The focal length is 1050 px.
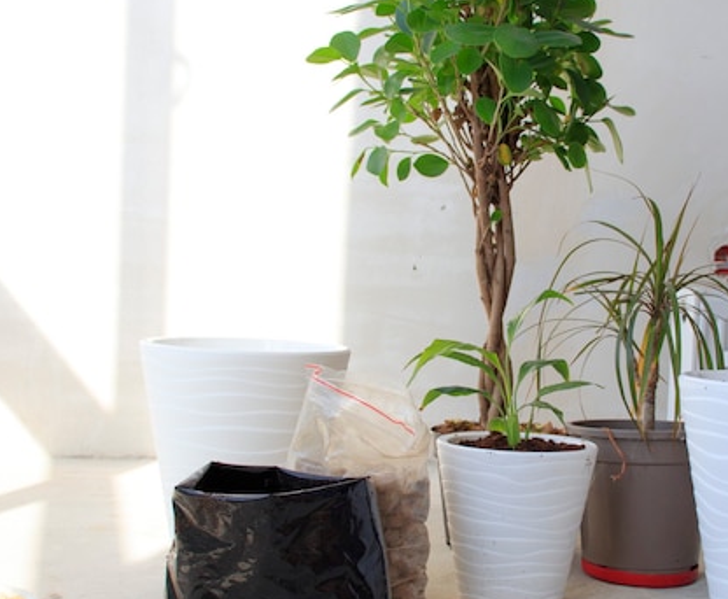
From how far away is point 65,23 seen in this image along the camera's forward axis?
102 inches

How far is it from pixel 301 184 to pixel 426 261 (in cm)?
37

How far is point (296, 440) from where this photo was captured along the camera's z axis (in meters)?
1.40

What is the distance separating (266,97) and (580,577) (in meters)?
1.48

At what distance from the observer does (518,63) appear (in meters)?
1.57

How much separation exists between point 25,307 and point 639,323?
1.56 m

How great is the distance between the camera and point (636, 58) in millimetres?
2750

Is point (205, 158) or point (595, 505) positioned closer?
point (595, 505)

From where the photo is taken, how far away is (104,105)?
261 centimetres

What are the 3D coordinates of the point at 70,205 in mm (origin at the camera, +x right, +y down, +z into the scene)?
(-713, -229, 2607)

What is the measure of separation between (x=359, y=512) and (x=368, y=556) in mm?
50

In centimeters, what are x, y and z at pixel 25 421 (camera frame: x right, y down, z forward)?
(-82, 30, 262)

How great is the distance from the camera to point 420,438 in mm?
1390

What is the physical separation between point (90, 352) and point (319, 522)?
157cm

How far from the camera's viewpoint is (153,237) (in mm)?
2625

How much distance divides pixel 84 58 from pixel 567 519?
68.9 inches

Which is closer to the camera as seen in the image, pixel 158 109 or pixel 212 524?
pixel 212 524

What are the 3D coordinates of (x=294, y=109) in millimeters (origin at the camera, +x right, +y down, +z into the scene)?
(-173, -477, 2649)

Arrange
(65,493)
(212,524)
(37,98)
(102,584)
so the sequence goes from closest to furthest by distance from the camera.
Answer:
(212,524) → (102,584) → (65,493) → (37,98)

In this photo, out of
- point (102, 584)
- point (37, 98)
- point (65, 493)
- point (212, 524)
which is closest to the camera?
point (212, 524)

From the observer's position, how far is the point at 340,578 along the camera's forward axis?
1173 mm

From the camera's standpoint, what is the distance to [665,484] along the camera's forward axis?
5.33 feet

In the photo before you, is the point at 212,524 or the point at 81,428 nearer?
the point at 212,524
